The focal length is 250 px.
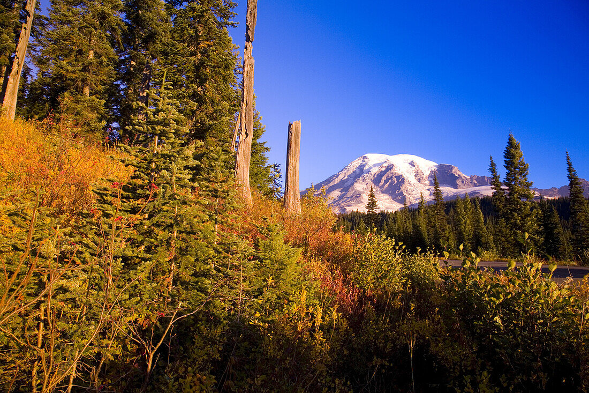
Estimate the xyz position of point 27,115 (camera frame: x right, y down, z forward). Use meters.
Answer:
(-15.49, -4.69, 14.77)

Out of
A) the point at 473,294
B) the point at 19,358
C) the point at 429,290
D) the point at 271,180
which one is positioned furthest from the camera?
the point at 271,180

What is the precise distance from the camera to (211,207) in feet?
13.1

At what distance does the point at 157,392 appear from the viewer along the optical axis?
85.8 inches

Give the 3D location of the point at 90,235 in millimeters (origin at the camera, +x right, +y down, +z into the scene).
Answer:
(-2195, 414, 2736)

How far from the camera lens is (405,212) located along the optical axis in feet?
256

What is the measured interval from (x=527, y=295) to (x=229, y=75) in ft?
39.3

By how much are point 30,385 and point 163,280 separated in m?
1.27

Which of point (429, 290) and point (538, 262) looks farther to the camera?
point (429, 290)

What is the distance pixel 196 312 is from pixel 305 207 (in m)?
7.35

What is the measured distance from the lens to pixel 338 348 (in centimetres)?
315

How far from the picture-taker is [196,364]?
7.97 feet

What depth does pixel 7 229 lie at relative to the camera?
3.68m

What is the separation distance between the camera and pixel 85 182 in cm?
545

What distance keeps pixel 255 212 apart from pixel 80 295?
550 centimetres

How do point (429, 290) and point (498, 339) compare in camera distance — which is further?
point (429, 290)

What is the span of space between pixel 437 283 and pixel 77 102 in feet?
60.8

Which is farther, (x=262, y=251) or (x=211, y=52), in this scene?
(x=211, y=52)

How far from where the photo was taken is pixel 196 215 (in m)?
3.29

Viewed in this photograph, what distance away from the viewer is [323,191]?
1112 cm

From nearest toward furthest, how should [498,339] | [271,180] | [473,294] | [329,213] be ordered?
[498,339], [473,294], [329,213], [271,180]

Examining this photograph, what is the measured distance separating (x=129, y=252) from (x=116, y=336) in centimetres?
91

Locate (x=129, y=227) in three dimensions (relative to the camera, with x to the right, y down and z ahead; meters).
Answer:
(-1.98, 0.36, 3.04)
